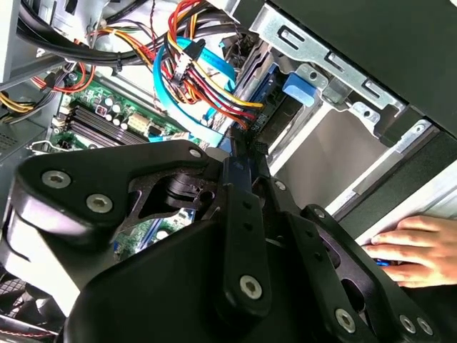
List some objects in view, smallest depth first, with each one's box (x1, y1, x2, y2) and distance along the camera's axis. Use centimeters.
- metal drive bracket: [250, 4, 405, 112]; 12.0 cm
- blue plastic latch: [283, 74, 316, 106]; 14.0 cm
- black cable: [18, 3, 237, 67]; 18.2 cm
- multicolored wire bundle: [0, 63, 95, 124]; 27.2 cm
- green circuit board: [67, 81, 183, 136]; 30.4 cm
- green circuit board: [115, 219, 154, 260]; 42.8 cm

